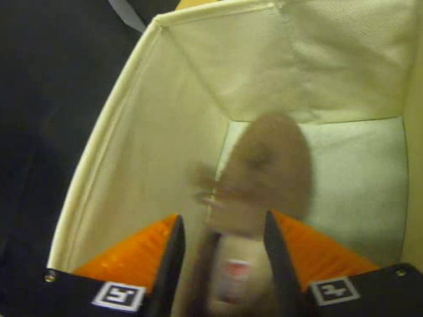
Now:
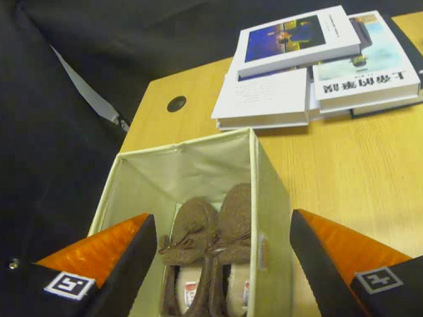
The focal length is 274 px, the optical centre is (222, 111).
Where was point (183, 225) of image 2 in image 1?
[244, 157]
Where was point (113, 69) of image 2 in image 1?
out of view
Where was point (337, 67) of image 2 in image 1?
out of view
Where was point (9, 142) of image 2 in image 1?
[16, 55]
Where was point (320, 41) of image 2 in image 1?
out of view
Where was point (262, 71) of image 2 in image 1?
out of view
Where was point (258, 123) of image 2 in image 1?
hidden
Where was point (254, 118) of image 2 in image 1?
hidden
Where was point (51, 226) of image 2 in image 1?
[57, 156]
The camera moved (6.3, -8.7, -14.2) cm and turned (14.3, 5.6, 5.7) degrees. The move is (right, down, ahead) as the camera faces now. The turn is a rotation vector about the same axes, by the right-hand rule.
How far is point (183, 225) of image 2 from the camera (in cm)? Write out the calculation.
Match in image 1: (244, 157)
Lens distortion: too large to triangulate
Depth by eye ≈ 36.0 cm
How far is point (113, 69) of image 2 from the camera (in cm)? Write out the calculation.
Match in image 1: out of view, so can't triangulate
Depth by eye ≈ 89.9 cm
